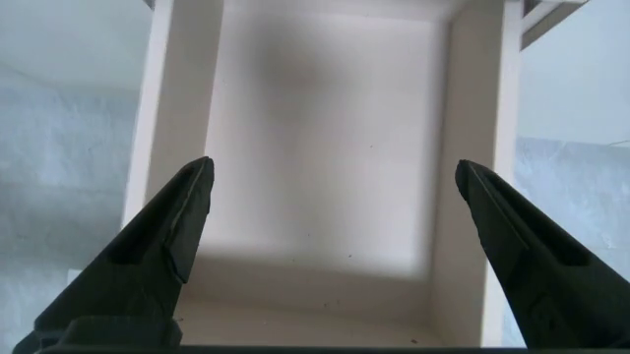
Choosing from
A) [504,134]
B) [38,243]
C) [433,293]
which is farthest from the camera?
[38,243]

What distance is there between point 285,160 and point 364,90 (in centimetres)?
14.4

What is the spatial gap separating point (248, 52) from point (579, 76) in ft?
1.373

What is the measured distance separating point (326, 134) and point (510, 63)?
0.745 ft

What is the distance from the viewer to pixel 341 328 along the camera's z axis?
0.387 meters

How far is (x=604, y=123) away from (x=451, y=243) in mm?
430

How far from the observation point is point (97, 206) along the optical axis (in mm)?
807

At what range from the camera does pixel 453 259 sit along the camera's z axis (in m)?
0.364

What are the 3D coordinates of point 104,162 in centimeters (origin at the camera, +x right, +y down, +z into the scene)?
(-53.0, -3.2, 81.4)

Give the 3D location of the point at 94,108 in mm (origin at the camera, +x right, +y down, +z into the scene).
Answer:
(-562, -172, 824)

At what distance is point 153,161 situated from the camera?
0.328m

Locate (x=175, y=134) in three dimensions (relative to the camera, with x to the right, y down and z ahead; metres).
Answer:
(-0.157, -0.047, 0.365)

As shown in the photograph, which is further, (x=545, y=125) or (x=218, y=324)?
(x=545, y=125)

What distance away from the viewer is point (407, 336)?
0.383 meters

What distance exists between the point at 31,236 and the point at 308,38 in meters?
0.868

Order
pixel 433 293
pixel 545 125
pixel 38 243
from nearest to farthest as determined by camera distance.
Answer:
1. pixel 433 293
2. pixel 545 125
3. pixel 38 243

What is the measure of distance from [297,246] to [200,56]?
274mm

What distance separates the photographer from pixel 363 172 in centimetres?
44.5

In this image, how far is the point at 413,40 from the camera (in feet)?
1.399

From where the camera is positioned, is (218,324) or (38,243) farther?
(38,243)

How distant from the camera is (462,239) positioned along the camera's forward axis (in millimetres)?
344

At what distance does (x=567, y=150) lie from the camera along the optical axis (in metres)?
0.787

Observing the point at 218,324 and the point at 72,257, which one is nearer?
the point at 218,324
